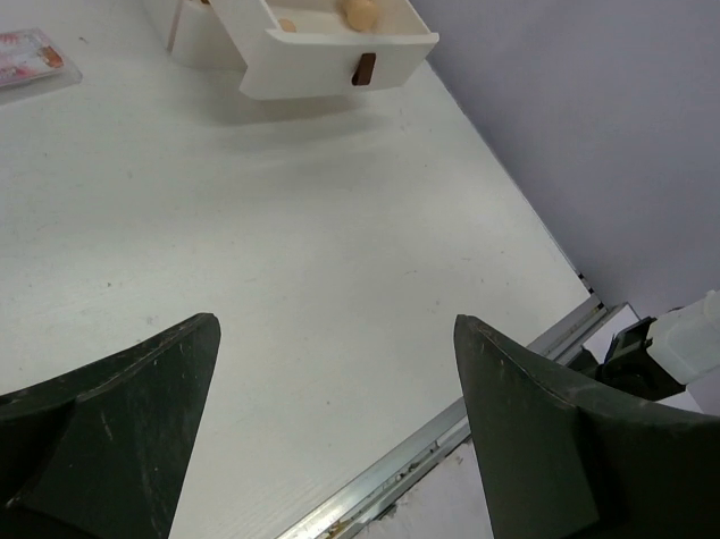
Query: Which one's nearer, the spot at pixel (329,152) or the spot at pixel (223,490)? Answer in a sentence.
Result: Looking at the spot at pixel (329,152) and the spot at pixel (223,490), the camera sits closer to the spot at pixel (223,490).
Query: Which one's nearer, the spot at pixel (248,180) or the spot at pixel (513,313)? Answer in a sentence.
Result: Looking at the spot at pixel (248,180) and the spot at pixel (513,313), the camera sits closer to the spot at pixel (248,180).
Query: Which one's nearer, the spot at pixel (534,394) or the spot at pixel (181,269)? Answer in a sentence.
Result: Looking at the spot at pixel (534,394) and the spot at pixel (181,269), the camera sits closer to the spot at pixel (534,394).
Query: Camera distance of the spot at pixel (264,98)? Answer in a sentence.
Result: The image puts the spot at pixel (264,98) at a depth of 46.5 cm.
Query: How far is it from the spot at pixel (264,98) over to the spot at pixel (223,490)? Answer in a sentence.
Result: The estimated distance from the spot at pixel (223,490) to the spot at pixel (264,98) is 37.3 cm.
